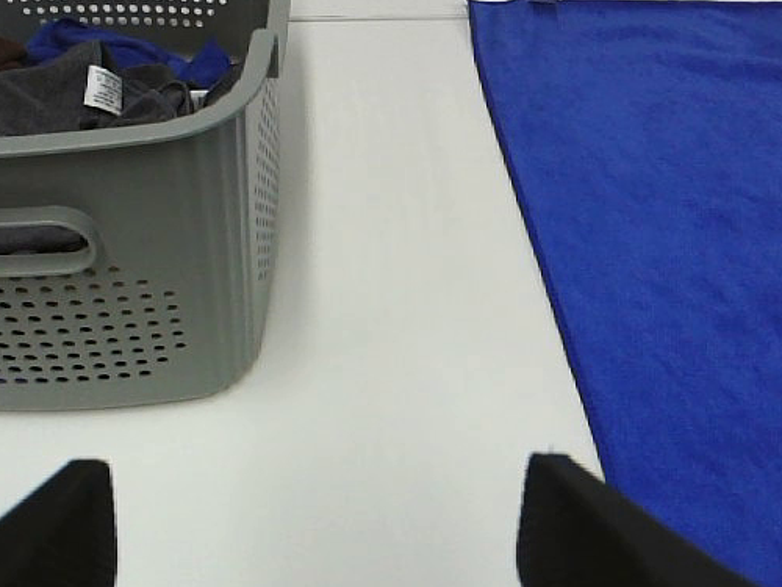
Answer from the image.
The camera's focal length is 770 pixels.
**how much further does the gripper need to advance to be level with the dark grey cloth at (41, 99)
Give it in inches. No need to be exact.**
16 in.

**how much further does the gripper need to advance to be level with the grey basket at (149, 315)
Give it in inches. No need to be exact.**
9 in.

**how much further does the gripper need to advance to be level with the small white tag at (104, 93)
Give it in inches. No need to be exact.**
16 in.

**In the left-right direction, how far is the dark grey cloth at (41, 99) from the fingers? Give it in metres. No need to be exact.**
Left: 0.17 m.

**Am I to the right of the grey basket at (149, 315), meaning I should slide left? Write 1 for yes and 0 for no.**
1

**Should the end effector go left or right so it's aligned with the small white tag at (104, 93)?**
Left.

